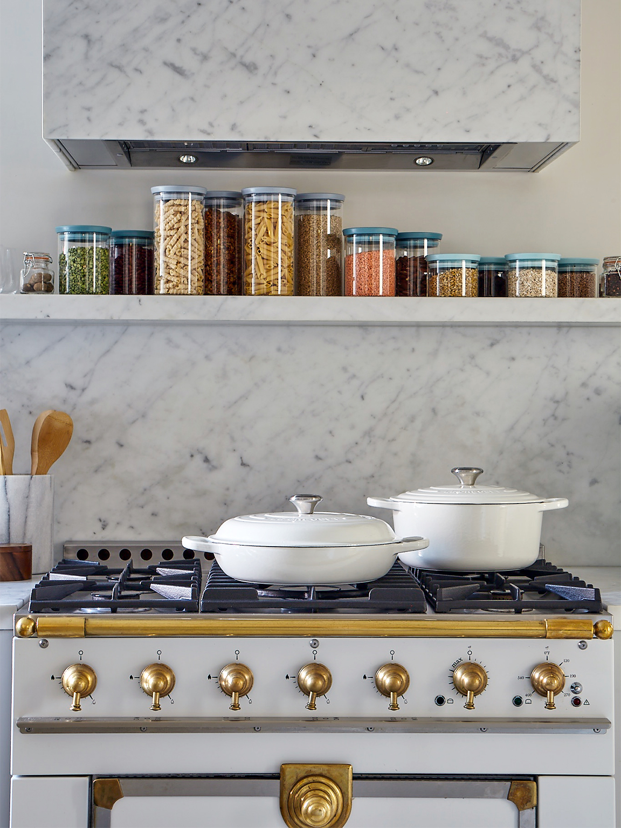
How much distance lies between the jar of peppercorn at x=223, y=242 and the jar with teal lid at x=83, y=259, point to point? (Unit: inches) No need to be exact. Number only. 11
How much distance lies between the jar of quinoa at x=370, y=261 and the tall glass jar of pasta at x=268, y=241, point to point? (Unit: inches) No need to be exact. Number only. 8
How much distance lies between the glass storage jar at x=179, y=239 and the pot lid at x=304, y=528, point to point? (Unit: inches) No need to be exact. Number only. 27
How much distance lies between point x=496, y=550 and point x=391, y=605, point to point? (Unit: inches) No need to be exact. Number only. 11
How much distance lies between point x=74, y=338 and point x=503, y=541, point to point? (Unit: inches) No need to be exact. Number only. 41
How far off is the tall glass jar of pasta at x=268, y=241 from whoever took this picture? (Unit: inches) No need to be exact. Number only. 96
